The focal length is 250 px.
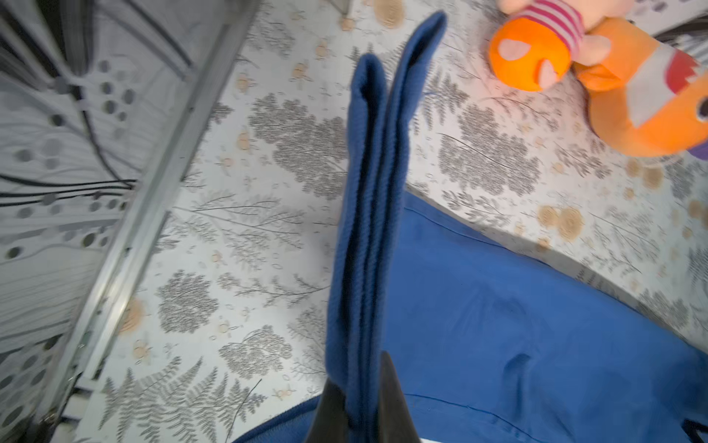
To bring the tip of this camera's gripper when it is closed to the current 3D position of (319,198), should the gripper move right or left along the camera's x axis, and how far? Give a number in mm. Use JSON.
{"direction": "left", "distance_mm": 44}

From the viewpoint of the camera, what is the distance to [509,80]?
0.311 metres

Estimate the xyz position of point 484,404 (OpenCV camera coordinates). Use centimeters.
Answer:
(15.8, 21.2, 30.9)

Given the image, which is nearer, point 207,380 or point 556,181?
point 207,380

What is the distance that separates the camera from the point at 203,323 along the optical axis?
0.883 feet

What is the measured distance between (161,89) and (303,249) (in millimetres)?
223

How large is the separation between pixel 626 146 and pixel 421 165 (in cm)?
26.7

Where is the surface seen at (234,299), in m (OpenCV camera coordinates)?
(-0.136, 0.080, 0.274)

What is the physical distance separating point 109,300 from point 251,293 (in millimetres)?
158

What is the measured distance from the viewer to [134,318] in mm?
256

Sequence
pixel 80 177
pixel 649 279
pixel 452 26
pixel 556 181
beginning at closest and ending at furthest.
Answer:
pixel 80 177
pixel 452 26
pixel 556 181
pixel 649 279

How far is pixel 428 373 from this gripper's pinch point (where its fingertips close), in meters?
0.252

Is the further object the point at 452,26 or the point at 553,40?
the point at 452,26

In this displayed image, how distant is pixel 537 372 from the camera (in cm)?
33.1

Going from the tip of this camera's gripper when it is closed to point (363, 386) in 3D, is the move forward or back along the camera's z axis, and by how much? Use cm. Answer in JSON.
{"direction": "back", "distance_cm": 2.3}

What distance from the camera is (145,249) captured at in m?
0.275

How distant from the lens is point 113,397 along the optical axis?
0.837ft

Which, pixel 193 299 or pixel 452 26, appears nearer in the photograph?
pixel 193 299

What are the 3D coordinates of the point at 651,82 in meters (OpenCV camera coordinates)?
(0.324, -0.145, 0.273)

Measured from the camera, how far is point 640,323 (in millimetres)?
353

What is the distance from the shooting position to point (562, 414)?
0.336 m

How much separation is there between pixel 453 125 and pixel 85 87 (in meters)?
0.362

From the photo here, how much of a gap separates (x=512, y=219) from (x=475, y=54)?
212 millimetres

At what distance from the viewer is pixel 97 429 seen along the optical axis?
253mm

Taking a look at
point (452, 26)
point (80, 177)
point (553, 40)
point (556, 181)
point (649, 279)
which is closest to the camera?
point (80, 177)

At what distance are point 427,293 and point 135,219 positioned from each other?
356 millimetres

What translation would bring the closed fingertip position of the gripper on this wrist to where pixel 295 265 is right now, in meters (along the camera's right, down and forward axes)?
(-0.071, -0.004, 0.191)
